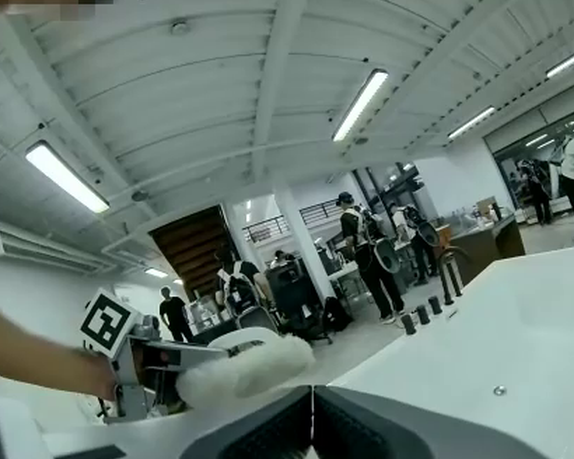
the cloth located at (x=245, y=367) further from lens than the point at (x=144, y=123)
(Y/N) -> N.
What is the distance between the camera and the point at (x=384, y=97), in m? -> 2.687 m.
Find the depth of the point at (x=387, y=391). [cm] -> 56.7 cm.
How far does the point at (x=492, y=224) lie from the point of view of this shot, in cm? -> 138.1 cm.
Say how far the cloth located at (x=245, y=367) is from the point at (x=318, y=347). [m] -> 2.617 m.
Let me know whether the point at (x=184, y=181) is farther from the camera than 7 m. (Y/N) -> N.
